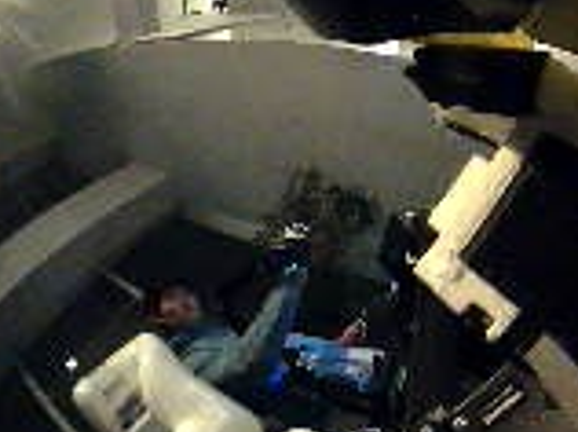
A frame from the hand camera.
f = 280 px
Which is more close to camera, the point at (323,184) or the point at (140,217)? Between the point at (323,184) and the point at (140,217), the lens is nearest to the point at (323,184).
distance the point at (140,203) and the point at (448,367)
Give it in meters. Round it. The segment joining the point at (140,203) and the point at (448,367) has a length of 3.2 m.
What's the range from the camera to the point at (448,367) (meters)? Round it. The distance from the camera to the point at (448,367) is 0.4 m.
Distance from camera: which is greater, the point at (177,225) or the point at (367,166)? Of the point at (177,225) and the point at (367,166), the one sitting further away is the point at (177,225).
